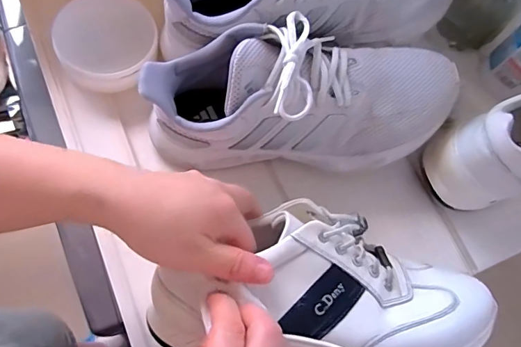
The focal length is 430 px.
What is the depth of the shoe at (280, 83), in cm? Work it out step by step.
Opposite edges: (138, 87), (460, 87)
Real size across the line of sight ≈ 28.3 cm
Apparent size = 460 − 138 = 322 px
Distance from the camera = focal length × real size ÷ apparent size = 430 × 28.3 ÷ 322 = 37.8 cm
